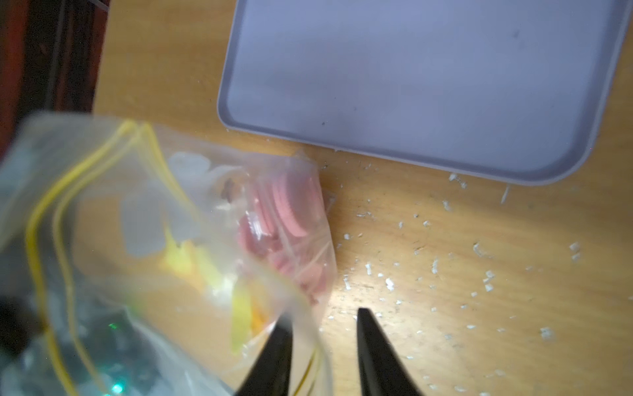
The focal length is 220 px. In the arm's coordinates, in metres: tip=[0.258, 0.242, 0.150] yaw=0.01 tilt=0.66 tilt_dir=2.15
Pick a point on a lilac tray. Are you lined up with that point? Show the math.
Lilac tray: pixel (469, 87)
Where the gripper would land if lowered straight down: (374, 261)
Gap right in the image: about 0.087 m
Gap up in the image: about 0.151 m
Image right, in the arm's axes = (cos(yaw), sin(yaw)) = (cos(0.01), sin(0.01)) = (1.000, 0.010)
Image up, in the arm's axes = (-sin(yaw), cos(yaw)) = (-0.010, 1.000)
Move = gap right * image right + gap up * image up = 0.087 * (1.000, 0.010) + 0.151 * (-0.010, 1.000) = (0.085, 0.152) m
Goal = tip + move = (0.258, 0.242) + (0.085, 0.152) = (0.343, 0.394) m
Distance to move = sqrt(0.085^2 + 0.152^2) = 0.174 m
Lined up (within 0.02 m)? 0.174 >= 0.02, so no
